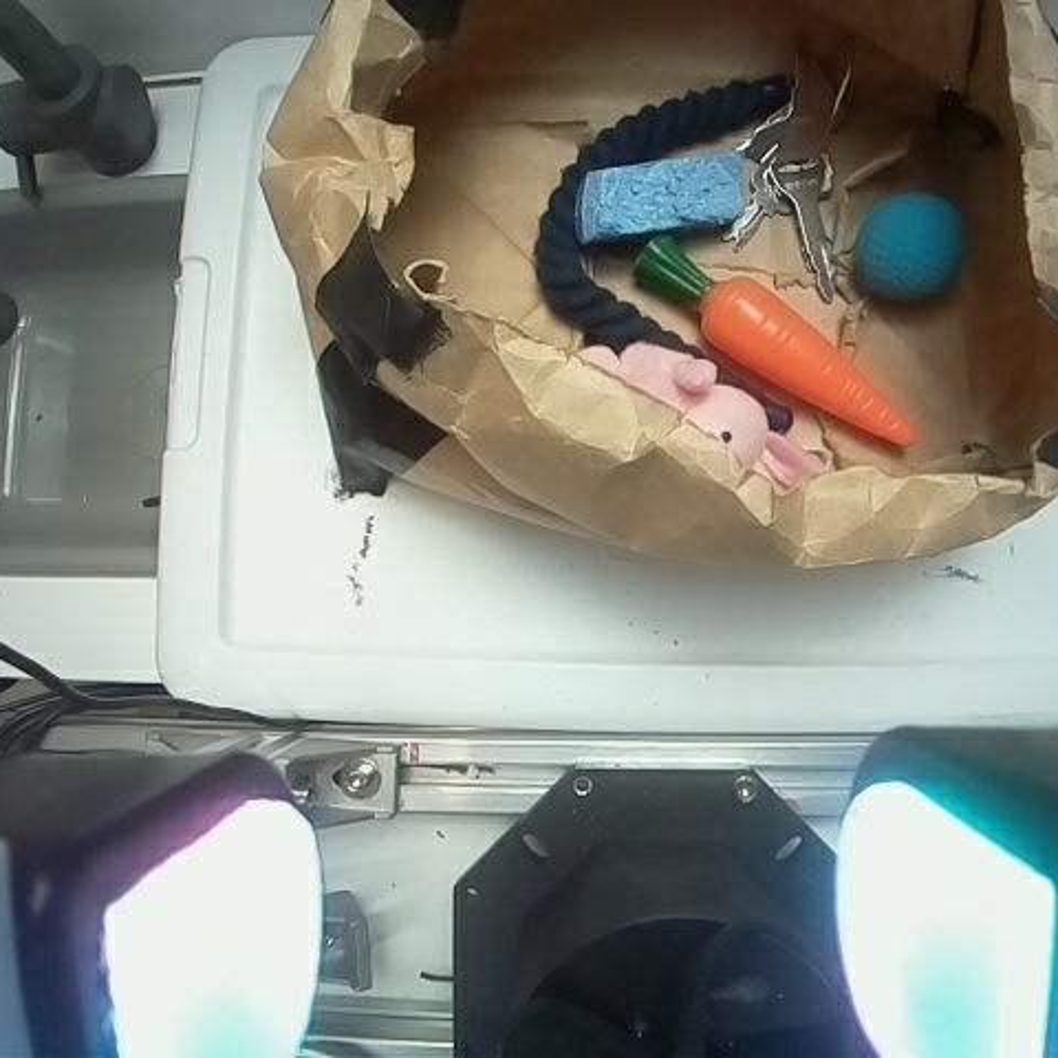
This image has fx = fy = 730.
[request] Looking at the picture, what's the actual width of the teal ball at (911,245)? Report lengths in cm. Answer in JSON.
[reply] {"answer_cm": 4.1}
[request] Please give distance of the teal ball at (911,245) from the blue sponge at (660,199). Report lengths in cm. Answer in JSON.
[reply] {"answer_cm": 9.6}
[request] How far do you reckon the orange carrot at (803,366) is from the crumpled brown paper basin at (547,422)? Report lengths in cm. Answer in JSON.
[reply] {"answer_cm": 14.1}
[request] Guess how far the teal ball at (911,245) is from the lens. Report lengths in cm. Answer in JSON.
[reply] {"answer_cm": 26.5}
